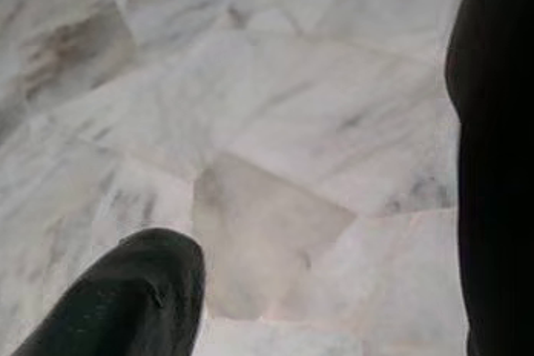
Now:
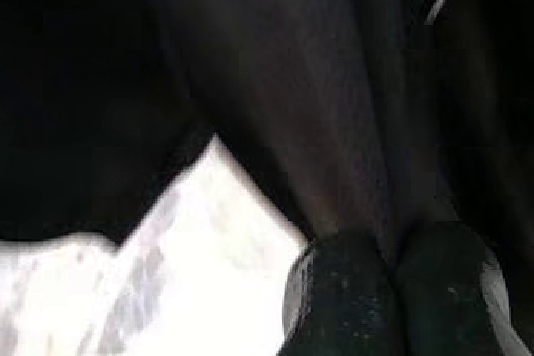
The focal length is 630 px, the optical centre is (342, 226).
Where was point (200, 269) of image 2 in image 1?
hidden
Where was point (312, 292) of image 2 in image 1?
on the gripper
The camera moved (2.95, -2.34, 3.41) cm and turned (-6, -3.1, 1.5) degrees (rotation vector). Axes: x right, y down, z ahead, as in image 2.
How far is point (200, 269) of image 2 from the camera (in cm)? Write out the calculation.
Same point in image 1: hidden, so can't triangulate
Estimated depth: about 94.3 cm
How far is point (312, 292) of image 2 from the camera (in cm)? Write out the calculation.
Same point in image 1: it moves with the camera, so can't triangulate
Estimated depth: about 7.2 cm
